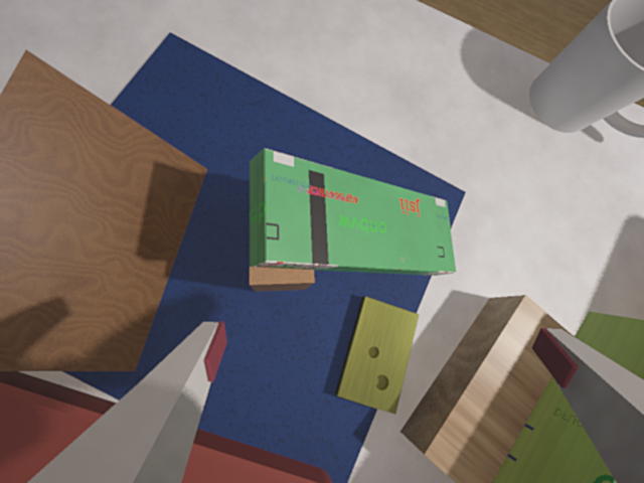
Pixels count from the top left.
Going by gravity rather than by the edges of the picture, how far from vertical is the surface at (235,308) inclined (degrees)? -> 90
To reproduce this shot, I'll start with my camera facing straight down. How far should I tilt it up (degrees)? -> 15
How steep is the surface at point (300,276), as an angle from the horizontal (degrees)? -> 0
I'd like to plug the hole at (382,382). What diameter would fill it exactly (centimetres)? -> 0.9
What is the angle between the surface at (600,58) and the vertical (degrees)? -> 3
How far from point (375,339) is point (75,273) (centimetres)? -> 17.3
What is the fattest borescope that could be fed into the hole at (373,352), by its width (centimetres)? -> 0.7
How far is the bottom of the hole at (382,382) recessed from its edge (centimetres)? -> 0.6
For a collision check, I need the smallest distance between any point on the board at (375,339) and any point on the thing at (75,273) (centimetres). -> 12.2
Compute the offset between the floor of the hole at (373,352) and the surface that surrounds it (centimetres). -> 0.6
